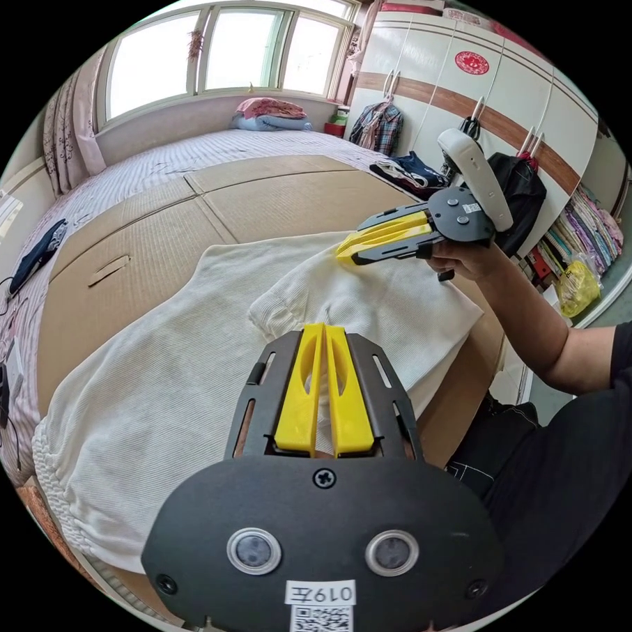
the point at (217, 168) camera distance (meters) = 0.669
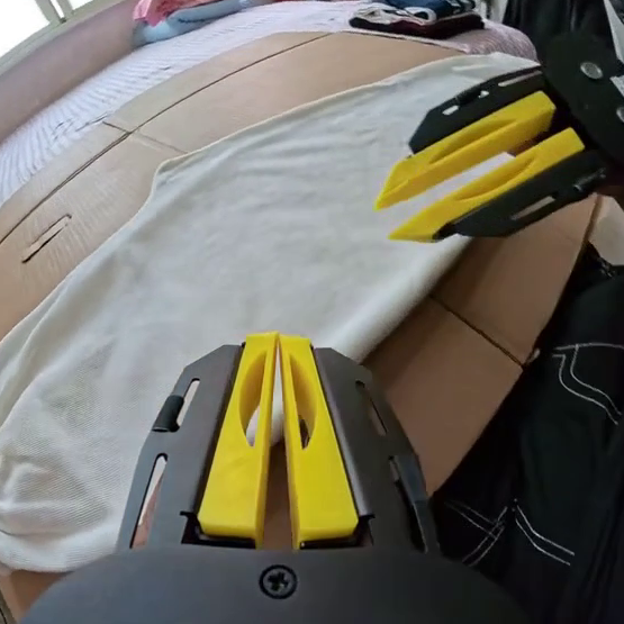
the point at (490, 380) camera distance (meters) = 0.274
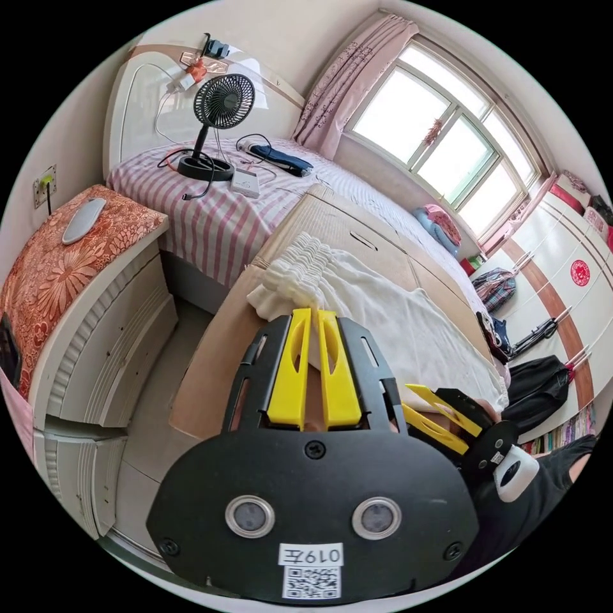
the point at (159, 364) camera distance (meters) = 0.741
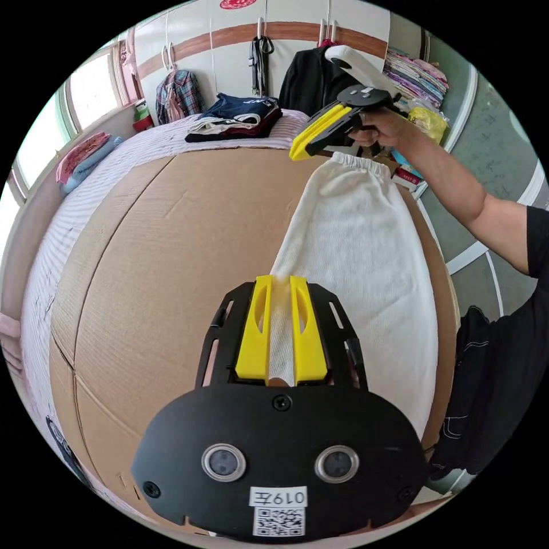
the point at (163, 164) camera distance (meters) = 0.448
